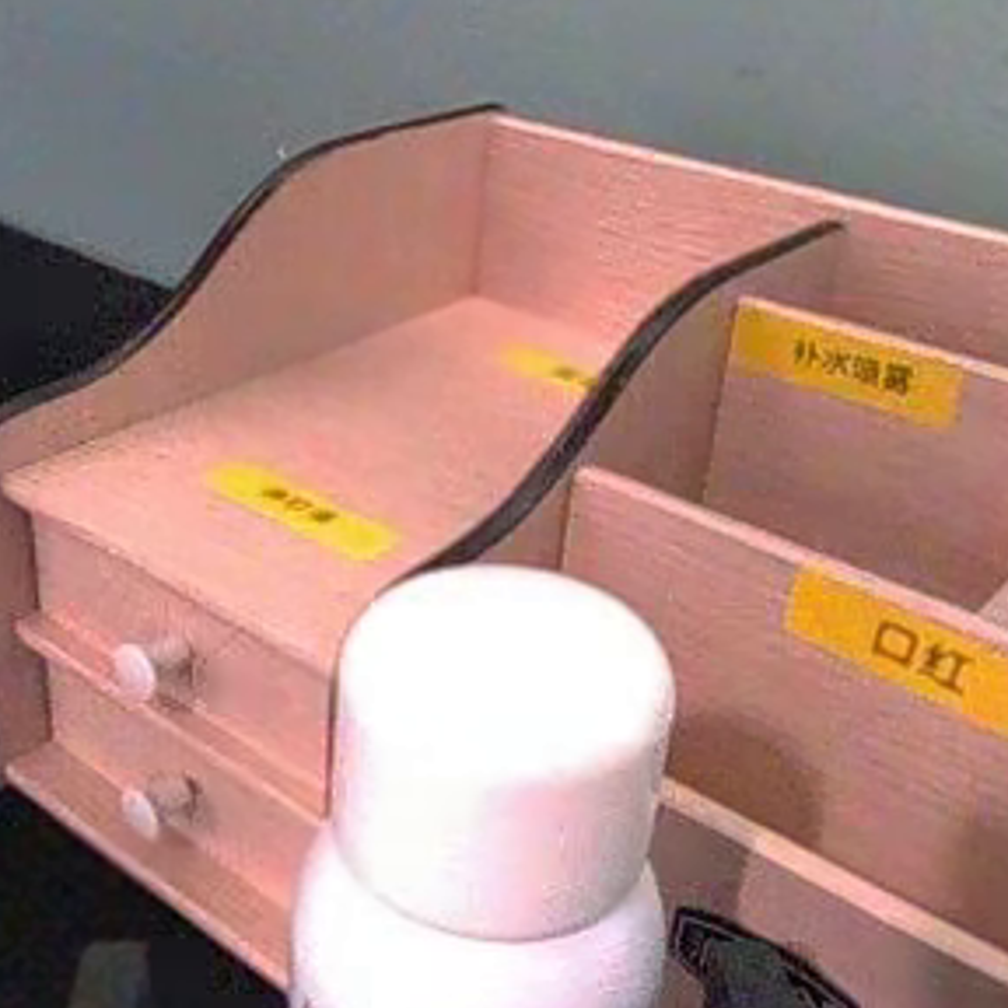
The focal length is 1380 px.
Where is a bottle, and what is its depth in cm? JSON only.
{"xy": [481, 904], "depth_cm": 14.1}
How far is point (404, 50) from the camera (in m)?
0.517
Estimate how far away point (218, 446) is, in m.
0.322
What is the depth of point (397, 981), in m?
0.147
